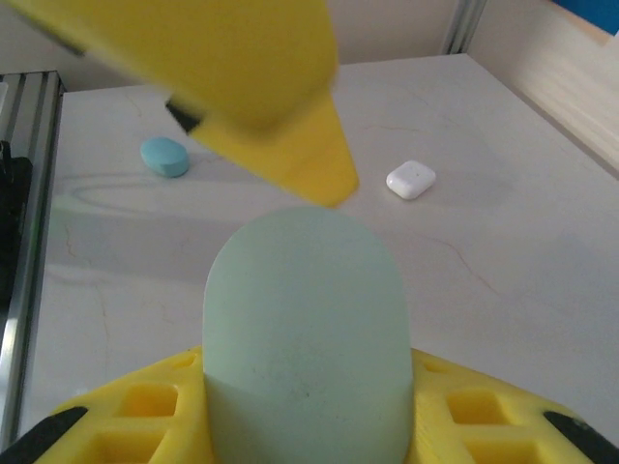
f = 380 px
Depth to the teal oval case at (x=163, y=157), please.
around 44.0cm
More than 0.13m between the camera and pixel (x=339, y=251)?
no
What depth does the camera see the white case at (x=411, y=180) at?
around 45.2cm
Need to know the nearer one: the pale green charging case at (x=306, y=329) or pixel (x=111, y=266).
the pale green charging case at (x=306, y=329)
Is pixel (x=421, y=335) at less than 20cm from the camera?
no
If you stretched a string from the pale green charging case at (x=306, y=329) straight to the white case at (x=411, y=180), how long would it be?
around 40.8cm
